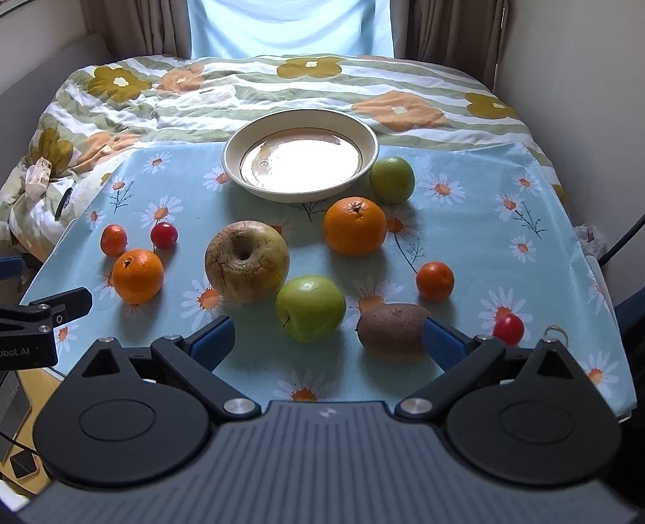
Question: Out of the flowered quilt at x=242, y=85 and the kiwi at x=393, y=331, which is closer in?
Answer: kiwi

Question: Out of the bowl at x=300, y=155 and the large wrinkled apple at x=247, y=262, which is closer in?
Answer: large wrinkled apple

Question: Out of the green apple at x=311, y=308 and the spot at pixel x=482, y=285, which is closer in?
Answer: green apple at x=311, y=308

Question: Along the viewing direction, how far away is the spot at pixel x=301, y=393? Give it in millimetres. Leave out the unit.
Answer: 219

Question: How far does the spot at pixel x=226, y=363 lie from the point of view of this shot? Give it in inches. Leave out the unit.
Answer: 9.2

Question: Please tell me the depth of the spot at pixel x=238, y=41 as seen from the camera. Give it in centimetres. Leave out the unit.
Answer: 134.3

